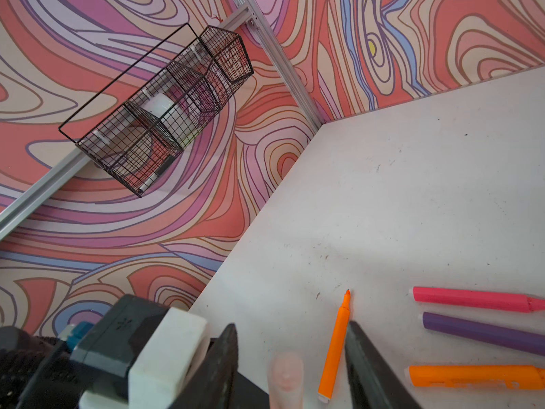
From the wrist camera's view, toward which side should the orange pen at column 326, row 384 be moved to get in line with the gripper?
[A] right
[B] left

B

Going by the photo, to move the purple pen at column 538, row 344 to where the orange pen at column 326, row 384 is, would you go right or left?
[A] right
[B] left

B

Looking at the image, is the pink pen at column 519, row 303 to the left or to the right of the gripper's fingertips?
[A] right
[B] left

A

